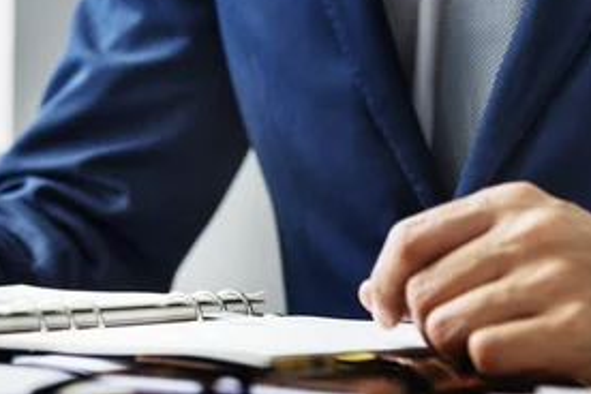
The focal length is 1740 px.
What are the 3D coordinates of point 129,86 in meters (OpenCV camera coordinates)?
(-0.17, -0.11, 1.73)

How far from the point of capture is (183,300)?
3.73 feet

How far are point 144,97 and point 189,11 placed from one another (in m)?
0.10

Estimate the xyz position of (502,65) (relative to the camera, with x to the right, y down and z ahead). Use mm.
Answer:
(171, -109, 1436)

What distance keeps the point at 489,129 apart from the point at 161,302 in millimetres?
420

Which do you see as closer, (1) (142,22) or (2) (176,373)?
(2) (176,373)

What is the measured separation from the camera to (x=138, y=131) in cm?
172

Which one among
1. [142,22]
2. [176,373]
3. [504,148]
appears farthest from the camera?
[142,22]

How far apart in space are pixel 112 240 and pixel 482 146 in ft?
1.40

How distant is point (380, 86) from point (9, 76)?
2.09 feet

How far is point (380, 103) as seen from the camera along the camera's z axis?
1510 millimetres

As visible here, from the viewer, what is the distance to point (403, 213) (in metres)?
1.53

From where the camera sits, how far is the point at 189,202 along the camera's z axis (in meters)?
1.77

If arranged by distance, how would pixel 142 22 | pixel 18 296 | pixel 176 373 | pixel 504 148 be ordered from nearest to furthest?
pixel 176 373, pixel 18 296, pixel 504 148, pixel 142 22

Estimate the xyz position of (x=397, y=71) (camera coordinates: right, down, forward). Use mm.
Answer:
(89, -109, 1509)

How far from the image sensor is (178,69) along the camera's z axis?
1752 millimetres

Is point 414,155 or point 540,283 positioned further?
point 414,155

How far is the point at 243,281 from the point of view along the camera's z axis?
2.18 m

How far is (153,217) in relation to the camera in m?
1.73

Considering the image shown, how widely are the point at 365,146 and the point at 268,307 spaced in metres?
0.62

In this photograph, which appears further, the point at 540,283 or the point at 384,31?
the point at 384,31

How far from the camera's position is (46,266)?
59.8 inches

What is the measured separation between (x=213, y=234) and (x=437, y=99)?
73 cm
